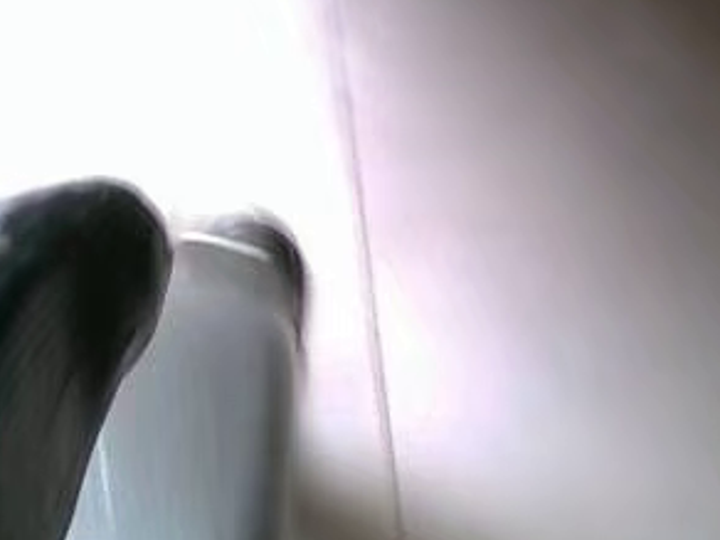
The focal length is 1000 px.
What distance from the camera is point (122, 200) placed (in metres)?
0.092

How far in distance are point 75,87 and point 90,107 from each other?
1.6cm

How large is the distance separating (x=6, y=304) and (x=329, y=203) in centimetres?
58.4

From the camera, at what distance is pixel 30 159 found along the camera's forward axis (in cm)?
64.7

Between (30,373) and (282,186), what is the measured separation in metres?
0.583

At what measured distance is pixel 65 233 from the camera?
80mm

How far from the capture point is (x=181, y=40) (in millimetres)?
630

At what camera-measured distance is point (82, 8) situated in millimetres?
625

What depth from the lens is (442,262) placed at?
661 mm

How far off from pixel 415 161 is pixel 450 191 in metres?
0.030

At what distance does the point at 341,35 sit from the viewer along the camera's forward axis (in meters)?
0.629

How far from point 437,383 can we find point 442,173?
14.1cm

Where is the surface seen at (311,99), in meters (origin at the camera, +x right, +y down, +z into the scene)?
(-0.031, -0.110, 0.638)

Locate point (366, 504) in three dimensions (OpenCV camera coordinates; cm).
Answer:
(0.4, 15.8, 70.3)

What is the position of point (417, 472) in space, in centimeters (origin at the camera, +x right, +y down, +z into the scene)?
(4.0, 13.6, 69.6)

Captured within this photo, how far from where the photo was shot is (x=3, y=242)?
0.246 ft

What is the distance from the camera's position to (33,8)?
625 mm

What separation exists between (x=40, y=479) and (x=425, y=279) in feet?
1.943
